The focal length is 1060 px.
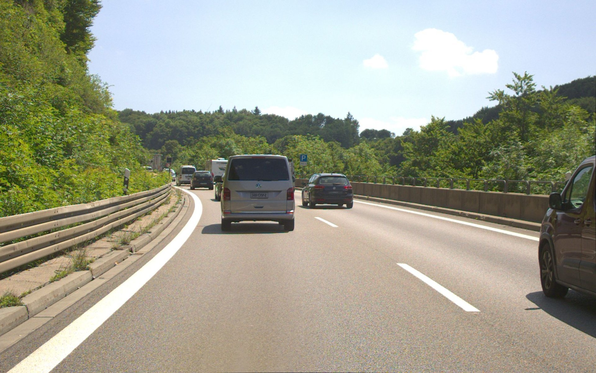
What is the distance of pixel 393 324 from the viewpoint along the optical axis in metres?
10.6

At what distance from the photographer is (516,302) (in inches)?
493

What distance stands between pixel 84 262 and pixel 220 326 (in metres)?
4.90

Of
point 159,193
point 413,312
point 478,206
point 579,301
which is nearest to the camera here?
point 413,312

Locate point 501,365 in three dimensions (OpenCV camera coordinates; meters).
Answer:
(1.63, 1.44, 8.46)

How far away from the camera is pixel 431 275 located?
51.4ft

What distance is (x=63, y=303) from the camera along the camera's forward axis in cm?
1217

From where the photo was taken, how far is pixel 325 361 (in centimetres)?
860

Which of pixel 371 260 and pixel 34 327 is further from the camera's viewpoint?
pixel 371 260

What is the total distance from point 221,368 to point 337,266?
9.15 meters

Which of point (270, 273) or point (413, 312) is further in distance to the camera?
point (270, 273)

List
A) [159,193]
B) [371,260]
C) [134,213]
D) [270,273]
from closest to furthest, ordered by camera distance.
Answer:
[270,273]
[371,260]
[134,213]
[159,193]

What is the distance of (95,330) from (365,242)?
516 inches

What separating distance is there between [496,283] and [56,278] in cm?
592

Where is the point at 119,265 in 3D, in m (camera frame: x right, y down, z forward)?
(-2.79, 1.30, 16.81)

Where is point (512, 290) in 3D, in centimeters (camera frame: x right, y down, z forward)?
(278, 138, 1370)

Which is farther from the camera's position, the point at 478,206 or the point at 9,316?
the point at 478,206

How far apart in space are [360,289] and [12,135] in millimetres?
7481

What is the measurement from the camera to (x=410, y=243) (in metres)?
22.5

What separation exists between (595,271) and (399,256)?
7.58 metres

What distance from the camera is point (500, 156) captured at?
6308cm

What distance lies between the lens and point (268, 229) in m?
27.1

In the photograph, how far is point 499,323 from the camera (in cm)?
1075
